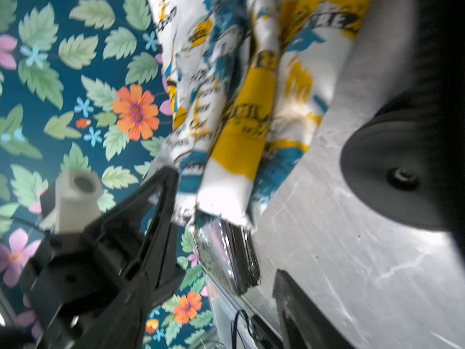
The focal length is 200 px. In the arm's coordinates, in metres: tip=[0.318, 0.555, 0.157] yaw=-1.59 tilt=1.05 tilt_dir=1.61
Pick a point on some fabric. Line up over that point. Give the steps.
Fabric: at (43, 95)
Where the gripper would land: (358, 190)
Gap right in the image ≈ -0.402 m
Gap up in the image ≈ 0.027 m
Image right, in the arm's axes = (cos(yaw), sin(yaw)) = (cos(-1.59), sin(-1.59)) = (-0.019, -1.000)
Image up, in the arm's axes = (-sin(yaw), cos(yaw)) = (1.000, -0.019)
Move = gap right · image right + gap up · image up = -0.402 · (-0.019, -1.000) + 0.027 · (1.000, -0.019) = (0.035, 0.401) m
Target = tip + move = (0.318, 0.555) + (0.035, 0.401) = (0.353, 0.956) m
Distance to move = √(0.035² + 0.401²) = 0.403 m
Lined up to begin with (within 0.02 m)? 0.403 ≥ 0.02, so no
